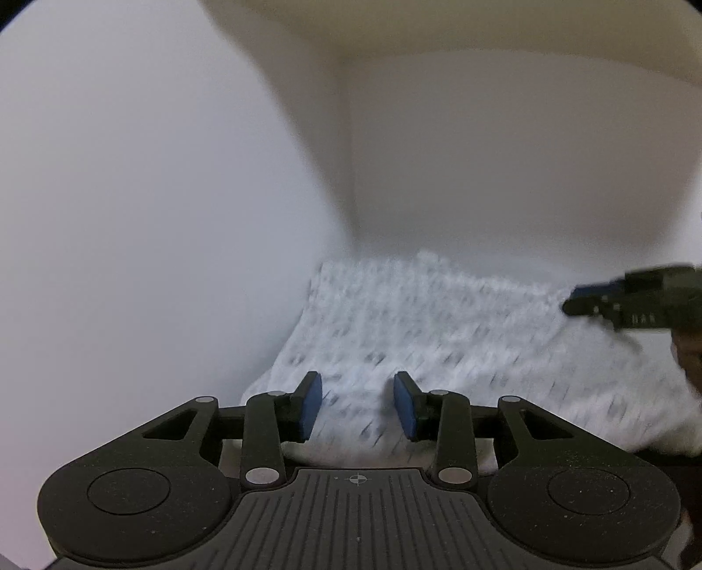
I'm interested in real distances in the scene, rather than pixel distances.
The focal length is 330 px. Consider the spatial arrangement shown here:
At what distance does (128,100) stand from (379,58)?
26.4 cm

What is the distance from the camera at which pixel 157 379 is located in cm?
15.1

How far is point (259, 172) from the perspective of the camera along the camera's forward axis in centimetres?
21.9

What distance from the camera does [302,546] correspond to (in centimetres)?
4.2

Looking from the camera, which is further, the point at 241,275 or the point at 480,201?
the point at 480,201

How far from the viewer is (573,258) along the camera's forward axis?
28.8 centimetres

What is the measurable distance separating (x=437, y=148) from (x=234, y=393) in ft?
0.935

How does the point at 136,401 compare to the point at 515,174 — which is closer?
the point at 136,401

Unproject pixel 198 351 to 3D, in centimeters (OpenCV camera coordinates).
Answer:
(-9.5, 3.0, 17.8)

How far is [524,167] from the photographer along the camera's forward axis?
27.7 centimetres

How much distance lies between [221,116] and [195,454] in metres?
0.200

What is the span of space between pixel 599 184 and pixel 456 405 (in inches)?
12.28

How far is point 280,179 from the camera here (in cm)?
24.0

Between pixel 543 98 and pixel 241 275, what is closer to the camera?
pixel 241 275

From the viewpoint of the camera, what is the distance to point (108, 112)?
0.107 m

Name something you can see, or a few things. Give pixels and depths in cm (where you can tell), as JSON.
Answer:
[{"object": "shelf board", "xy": [438, 26], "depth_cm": 24.1}, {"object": "folded white garment", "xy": [461, 333]}]

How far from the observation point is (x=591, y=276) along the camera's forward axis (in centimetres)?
28.4

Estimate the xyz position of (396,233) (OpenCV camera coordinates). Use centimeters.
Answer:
(4.0, -7.2, 33.9)
